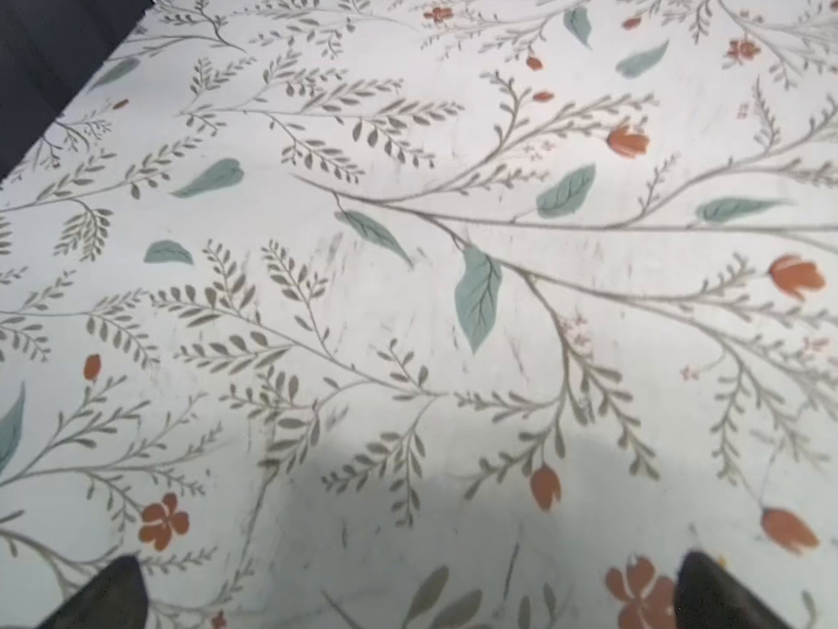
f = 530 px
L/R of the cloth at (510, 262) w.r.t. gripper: right
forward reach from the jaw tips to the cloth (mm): 105
